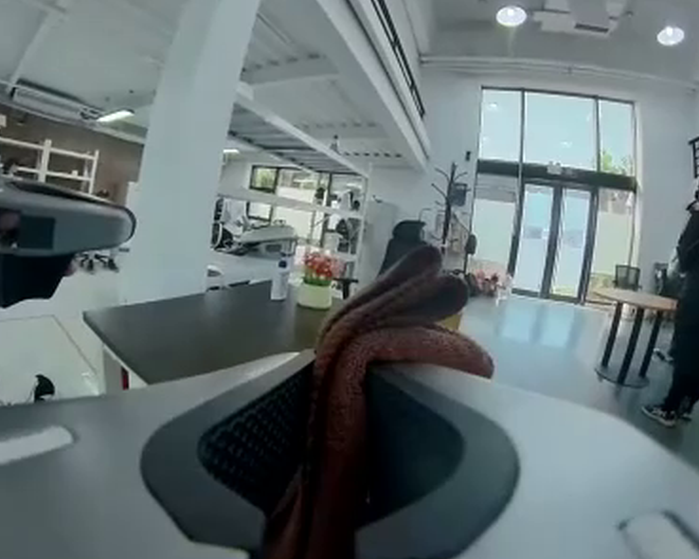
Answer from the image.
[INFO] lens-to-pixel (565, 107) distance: 4.3 m
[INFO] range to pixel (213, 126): 0.9 m
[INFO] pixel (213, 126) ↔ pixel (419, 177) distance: 5.1 m
